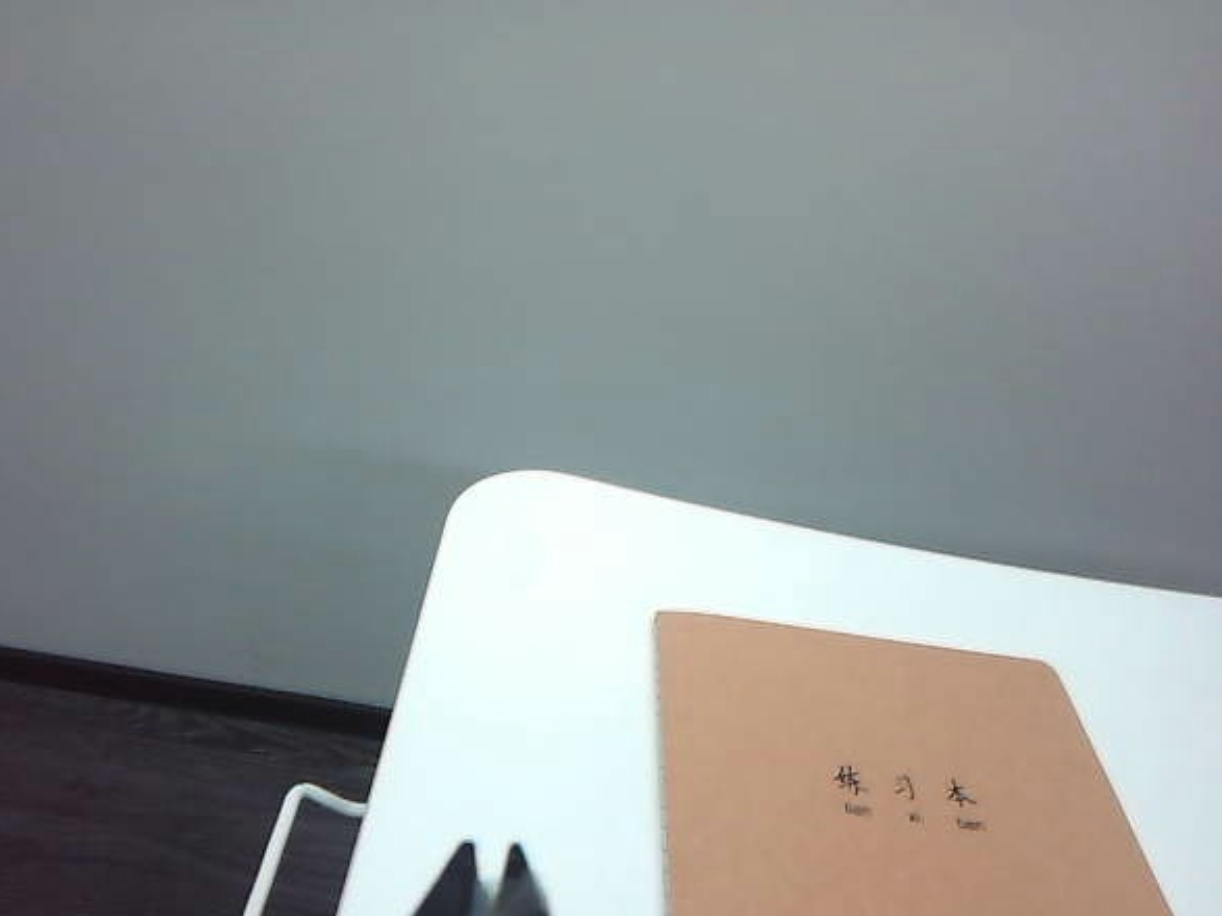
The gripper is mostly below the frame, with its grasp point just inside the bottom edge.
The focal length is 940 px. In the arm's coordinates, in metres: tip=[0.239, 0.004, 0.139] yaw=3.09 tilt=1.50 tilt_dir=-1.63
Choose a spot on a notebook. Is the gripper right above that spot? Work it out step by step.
Notebook: at (894, 815)
Going straight down, the gripper lands: below the picture
Gap right in the picture: about 0.141 m
Gap up in the picture: about 0.170 m
Picture right, in the arm's axes = (cos(yaw), sin(yaw)) = (cos(3.09), sin(3.09)) = (-0.999, 0.052)
Picture up, in the arm's axes = (-sin(yaw), cos(yaw)) = (-0.052, -0.999)
Move = gap right * picture right + gap up * picture up = 0.141 * (-0.999, 0.052) + 0.170 * (-0.052, -0.999) = (-0.150, -0.162) m
New position = tip + move = (0.239, 0.004) + (-0.150, -0.162) = (0.089, -0.158) m
Length of the move = sqrt((-0.150)^2 + (-0.162)^2) = 0.221 m
Lined up (within 0.02 m)? 0.221 >= 0.02, so no
